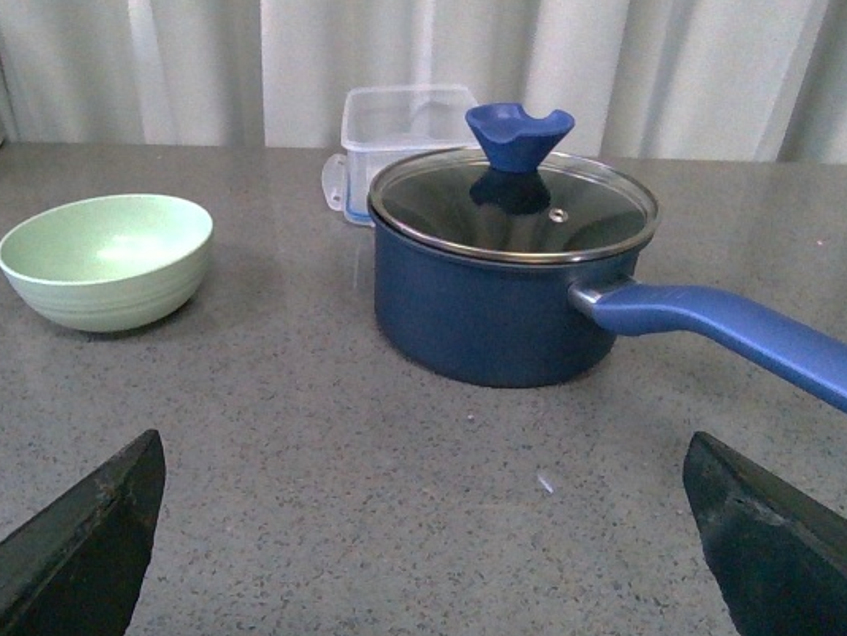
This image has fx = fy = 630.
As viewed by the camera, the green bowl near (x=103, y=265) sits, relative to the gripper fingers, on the left.
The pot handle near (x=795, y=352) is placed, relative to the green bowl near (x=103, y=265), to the right in this shot.
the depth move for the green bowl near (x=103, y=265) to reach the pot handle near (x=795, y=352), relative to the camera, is closer
